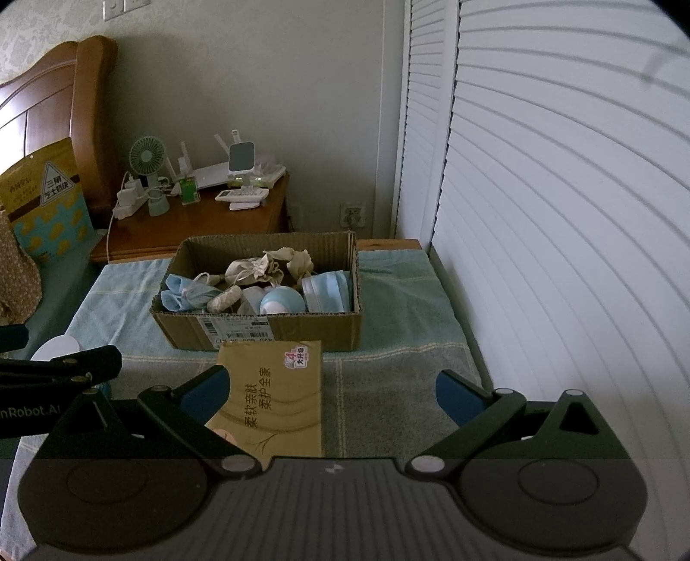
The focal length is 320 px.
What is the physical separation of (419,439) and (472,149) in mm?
338

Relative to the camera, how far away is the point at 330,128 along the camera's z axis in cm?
86.3

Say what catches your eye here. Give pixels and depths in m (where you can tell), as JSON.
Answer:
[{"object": "open cardboard box", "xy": [259, 332], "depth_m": 0.326}, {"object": "white cylinder container", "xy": [56, 348]}, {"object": "gold tissue pack", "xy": [276, 397], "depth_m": 0.245}, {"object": "blue-white ball", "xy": [283, 302], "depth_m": 0.323}]

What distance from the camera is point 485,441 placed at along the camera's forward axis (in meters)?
0.062

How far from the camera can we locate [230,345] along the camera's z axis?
28.7 cm

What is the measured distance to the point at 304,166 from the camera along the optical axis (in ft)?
3.082

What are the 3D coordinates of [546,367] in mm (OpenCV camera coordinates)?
(178, 60, 227)

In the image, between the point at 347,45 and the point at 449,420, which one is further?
the point at 347,45

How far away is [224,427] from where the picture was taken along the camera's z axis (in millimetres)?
222

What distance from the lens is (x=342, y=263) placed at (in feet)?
1.414

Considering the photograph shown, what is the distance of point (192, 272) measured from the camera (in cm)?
41.2

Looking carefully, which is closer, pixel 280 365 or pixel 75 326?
pixel 280 365

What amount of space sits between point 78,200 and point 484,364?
101.7 centimetres

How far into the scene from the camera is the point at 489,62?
258 millimetres

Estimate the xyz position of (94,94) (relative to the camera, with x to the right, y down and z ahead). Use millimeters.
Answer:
(-674, -562, 571)

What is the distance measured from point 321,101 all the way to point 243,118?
0.780 ft

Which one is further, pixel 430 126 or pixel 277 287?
pixel 430 126

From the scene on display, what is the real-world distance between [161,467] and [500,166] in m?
0.357
